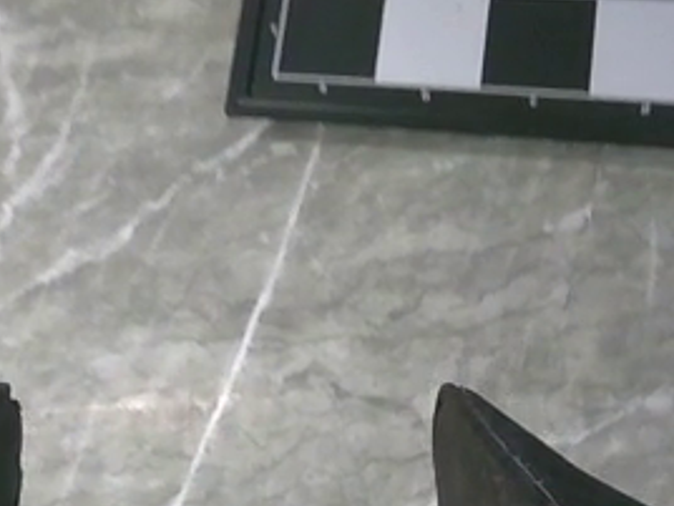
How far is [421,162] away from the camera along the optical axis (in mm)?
357

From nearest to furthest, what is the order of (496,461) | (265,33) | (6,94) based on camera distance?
(496,461) → (265,33) → (6,94)

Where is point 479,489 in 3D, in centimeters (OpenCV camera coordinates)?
(1.7, 2.8, 11.9)

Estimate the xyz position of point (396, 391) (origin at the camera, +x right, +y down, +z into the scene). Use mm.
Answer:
(20, 47, 337)

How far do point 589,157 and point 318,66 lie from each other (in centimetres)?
9.9

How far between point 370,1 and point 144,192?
0.352 ft

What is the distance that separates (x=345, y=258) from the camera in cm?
35.1

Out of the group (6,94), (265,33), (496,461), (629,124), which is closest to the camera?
(496,461)

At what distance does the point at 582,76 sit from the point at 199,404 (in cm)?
17.1

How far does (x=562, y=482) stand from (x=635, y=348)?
0.238 meters

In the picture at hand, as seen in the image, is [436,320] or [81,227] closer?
[436,320]

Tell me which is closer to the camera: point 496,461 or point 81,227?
point 496,461

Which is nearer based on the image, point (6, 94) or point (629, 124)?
point (629, 124)

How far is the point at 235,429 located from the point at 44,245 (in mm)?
102

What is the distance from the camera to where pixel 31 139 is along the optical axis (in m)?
0.379

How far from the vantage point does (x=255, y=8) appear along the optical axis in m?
0.357

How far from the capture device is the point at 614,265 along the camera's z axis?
33.9cm

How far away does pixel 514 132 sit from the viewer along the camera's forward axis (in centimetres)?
33.6

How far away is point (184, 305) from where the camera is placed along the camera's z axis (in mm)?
354

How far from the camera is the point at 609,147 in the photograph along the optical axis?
1.147 ft

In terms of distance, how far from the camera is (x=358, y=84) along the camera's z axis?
0.345 meters

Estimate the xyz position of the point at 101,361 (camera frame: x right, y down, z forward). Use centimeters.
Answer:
(-8.6, 3.9, 35.3)

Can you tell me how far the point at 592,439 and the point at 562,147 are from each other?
10.1 cm
